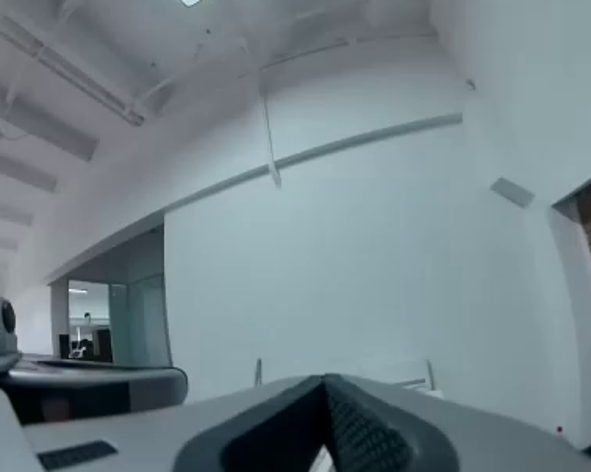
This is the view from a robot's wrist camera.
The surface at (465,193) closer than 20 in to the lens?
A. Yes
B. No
B
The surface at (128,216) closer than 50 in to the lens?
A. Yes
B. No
B
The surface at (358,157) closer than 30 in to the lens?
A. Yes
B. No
B
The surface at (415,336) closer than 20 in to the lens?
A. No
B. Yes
A
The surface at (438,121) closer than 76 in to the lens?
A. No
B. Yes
B
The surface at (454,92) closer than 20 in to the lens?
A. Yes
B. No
B
